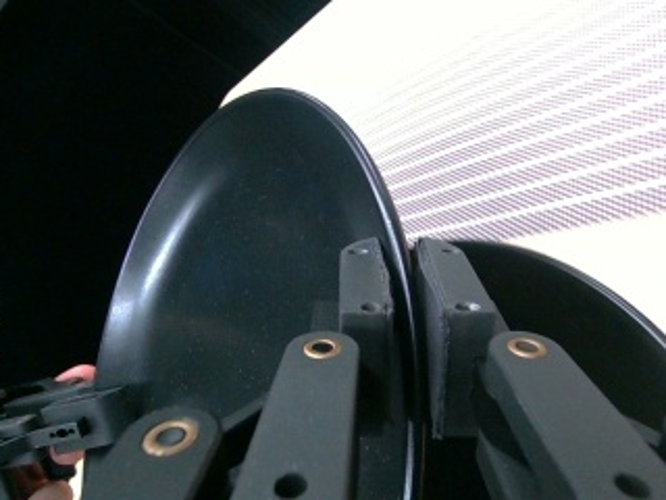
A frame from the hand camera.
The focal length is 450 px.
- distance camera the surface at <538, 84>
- The camera sees the surface at <538, 84> at a depth of 0.221 m.
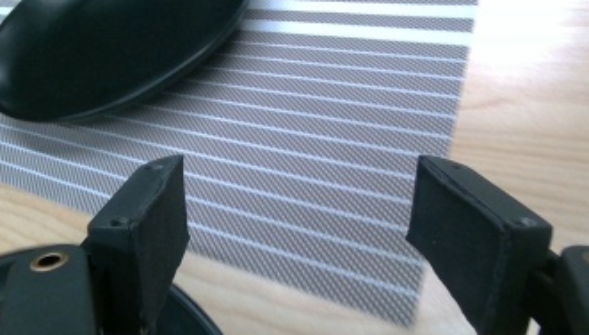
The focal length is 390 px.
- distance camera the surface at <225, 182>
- The camera sees the surface at <225, 182> at a depth of 0.198 m.
